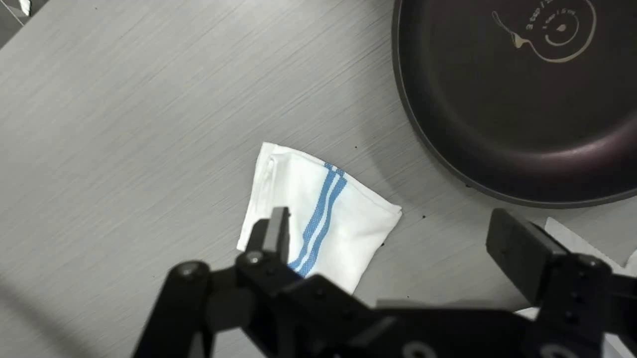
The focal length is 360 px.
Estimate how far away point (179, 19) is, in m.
0.348
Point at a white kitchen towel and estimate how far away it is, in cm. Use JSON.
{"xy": [344, 219], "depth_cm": 38.9}
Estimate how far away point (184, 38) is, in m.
0.354
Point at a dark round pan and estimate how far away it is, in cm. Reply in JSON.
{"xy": [516, 68], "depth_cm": 34.5}
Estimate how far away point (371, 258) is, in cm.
41.7
